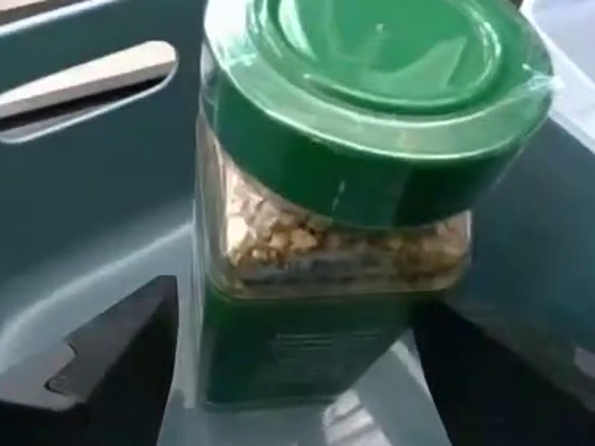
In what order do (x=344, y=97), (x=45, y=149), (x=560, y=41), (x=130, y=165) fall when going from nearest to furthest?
(x=344, y=97), (x=45, y=149), (x=130, y=165), (x=560, y=41)

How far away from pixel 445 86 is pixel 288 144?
2.4 centimetres

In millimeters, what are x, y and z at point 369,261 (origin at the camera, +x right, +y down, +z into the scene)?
(11, 6, 85)

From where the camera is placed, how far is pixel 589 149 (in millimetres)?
105

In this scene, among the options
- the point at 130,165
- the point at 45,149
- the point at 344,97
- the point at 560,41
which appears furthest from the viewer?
the point at 560,41

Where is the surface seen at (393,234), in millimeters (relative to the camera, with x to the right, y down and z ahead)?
(15, 2, 83)

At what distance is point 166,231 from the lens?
0.533 ft

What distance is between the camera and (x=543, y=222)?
11.8 cm

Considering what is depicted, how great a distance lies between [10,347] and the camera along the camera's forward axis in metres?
0.14

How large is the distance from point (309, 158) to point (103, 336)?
0.04 m

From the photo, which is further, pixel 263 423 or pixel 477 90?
pixel 263 423

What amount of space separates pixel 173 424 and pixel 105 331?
7.5 cm

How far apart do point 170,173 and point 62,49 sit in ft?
0.18

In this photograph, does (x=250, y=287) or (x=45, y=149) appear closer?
(x=250, y=287)

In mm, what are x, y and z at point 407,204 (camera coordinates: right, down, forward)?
(15, -3, 74)

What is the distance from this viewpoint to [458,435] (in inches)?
3.57

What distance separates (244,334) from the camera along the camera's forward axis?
0.318ft

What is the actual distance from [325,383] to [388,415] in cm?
3.0

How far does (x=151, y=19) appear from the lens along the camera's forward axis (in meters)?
0.11

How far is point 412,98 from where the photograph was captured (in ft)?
0.23

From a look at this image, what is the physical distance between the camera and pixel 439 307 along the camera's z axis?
9.5 centimetres

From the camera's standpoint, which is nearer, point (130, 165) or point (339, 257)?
point (339, 257)

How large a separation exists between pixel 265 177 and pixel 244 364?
53 mm
